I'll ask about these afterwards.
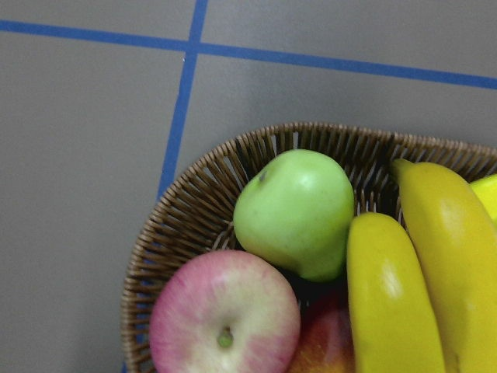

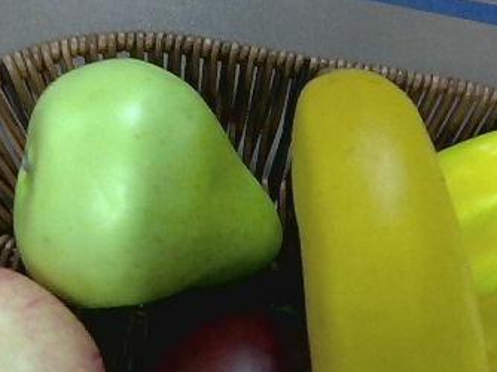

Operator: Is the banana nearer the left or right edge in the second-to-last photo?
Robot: right
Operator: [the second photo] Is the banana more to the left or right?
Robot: right
